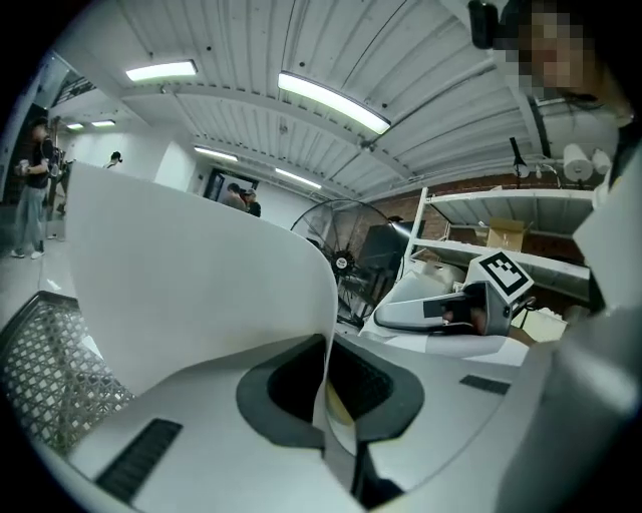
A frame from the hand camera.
[INFO] pixel column 359, row 164 depth from viewpoint (metres): 2.81
[INFO] nearer to lens (pixel column 416, row 161 / pixel column 445, row 142): pixel column 445, row 142
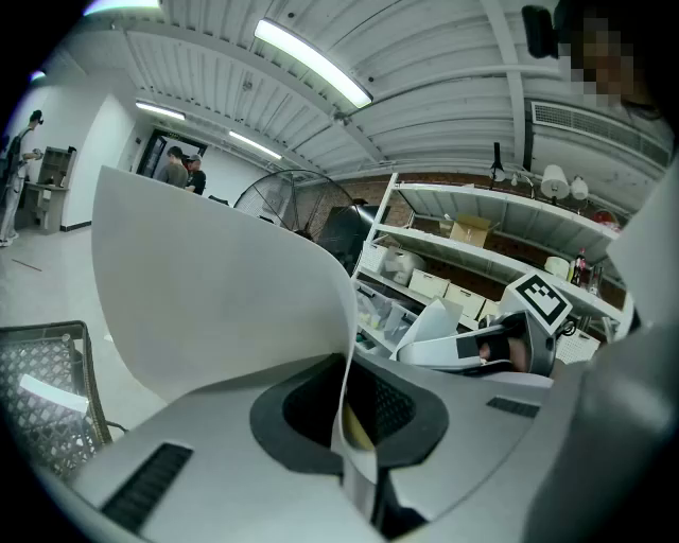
[INFO] pixel column 223, row 160 depth from viewpoint (metres): 3.53
[INFO] nearer to lens (pixel column 384, row 272 / pixel column 431, row 281): pixel column 431, row 281
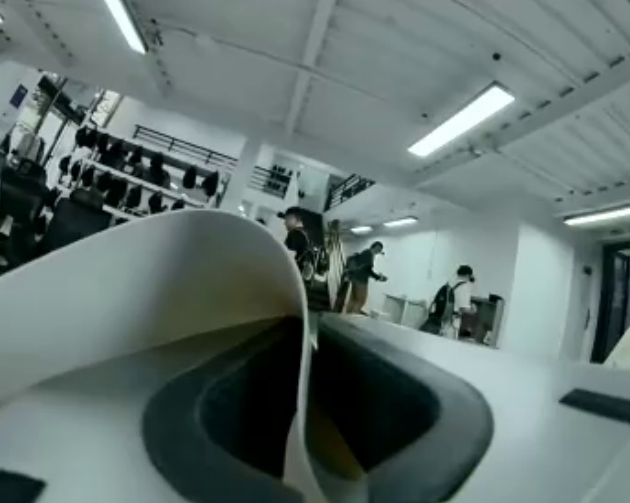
[INFO] pixel column 449, row 191 depth from viewpoint (metres): 4.13
[INFO] nearer to lens (pixel column 392, row 72 / pixel column 464, row 172): pixel column 392, row 72
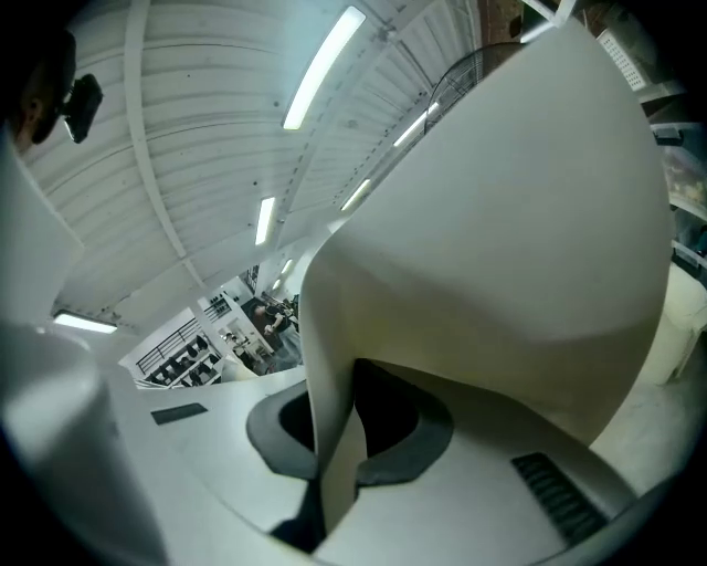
[INFO] pixel column 339, row 195 depth from viewpoint (metres): 4.65
[INFO] nearer to lens (pixel column 345, row 168 / pixel column 333, row 228): pixel column 345, row 168
